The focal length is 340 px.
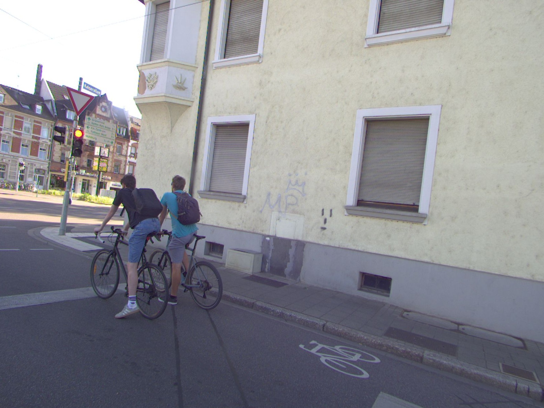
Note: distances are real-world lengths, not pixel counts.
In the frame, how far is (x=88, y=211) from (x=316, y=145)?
19495 millimetres

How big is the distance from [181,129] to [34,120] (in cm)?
5550

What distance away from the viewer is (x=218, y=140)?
29.3 ft

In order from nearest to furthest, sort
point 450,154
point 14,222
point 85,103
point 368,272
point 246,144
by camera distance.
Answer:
point 450,154, point 368,272, point 246,144, point 85,103, point 14,222

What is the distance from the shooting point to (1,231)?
936 cm

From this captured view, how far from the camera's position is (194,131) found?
9.20 meters

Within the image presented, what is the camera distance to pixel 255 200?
315 inches

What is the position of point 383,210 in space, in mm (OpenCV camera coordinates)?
(2097, 116, 6383)

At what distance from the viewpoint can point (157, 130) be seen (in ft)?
32.5

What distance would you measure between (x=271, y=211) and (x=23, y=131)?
58.3m

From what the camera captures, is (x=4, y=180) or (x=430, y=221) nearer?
(x=430, y=221)

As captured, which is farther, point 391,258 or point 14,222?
point 14,222

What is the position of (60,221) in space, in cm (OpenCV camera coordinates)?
(-905, 71, 1420)

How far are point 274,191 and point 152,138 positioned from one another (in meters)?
4.59

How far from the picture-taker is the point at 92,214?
19638mm

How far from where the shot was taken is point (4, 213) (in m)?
14.1

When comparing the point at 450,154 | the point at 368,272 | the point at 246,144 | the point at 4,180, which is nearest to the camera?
the point at 450,154

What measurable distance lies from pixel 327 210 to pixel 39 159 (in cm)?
5954

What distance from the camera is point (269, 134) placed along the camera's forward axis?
7943 millimetres

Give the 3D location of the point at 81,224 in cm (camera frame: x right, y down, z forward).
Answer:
(-820, 84, 1431)

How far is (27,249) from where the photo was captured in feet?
24.7

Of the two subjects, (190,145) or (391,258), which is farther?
(190,145)

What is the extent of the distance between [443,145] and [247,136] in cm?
444
